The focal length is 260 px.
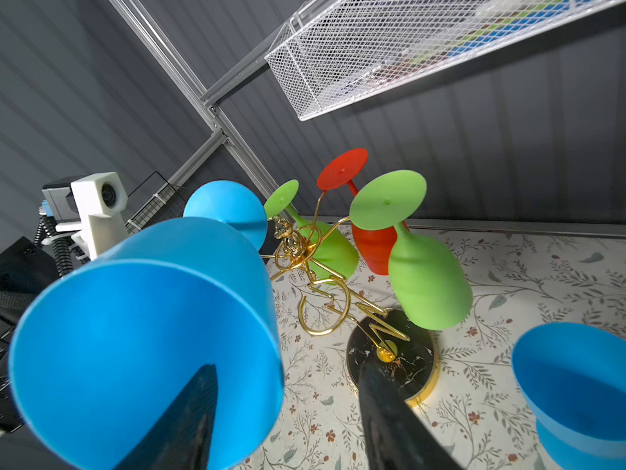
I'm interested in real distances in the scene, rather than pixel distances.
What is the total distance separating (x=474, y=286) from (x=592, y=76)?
0.301 m

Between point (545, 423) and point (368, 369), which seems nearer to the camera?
point (368, 369)

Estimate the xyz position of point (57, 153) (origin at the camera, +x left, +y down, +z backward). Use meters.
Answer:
(0.576, -0.172, -0.534)

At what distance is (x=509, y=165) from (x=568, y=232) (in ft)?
0.446

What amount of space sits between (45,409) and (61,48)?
2.591 feet

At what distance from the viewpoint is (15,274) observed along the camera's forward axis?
19.9 cm

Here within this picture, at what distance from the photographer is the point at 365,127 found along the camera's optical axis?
55.6 centimetres

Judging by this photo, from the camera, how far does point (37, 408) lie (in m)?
0.074

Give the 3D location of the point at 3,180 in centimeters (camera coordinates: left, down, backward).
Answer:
(64.0, -10.5, -48.0)

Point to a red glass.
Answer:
(374,248)

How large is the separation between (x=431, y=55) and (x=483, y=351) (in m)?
0.388

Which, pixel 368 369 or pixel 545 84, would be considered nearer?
pixel 368 369

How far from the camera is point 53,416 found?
0.257ft

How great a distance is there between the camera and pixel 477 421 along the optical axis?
1.229ft

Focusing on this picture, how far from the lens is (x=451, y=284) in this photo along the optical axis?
0.300 meters

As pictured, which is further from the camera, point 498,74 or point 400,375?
point 400,375

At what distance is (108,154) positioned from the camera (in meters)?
0.601

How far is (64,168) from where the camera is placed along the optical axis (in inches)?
21.43
